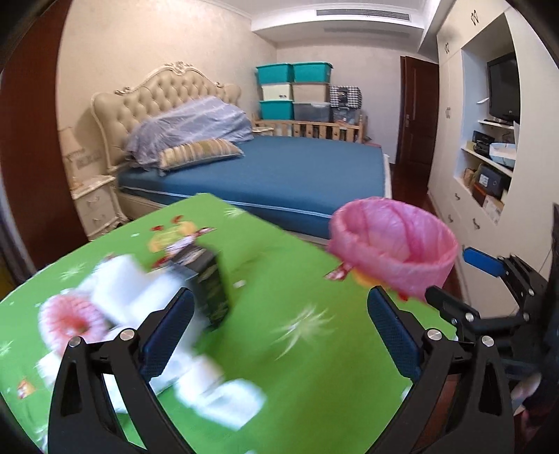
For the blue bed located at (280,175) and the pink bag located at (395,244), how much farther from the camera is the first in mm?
approx. 601 mm
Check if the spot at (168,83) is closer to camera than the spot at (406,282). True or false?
false
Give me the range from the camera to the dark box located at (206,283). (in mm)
approx. 179 mm
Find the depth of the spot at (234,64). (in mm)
approx. 2406 mm
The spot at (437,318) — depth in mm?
approx. 201 mm
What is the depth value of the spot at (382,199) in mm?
approx. 418 mm
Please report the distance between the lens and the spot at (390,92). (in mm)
approx. 2802 mm
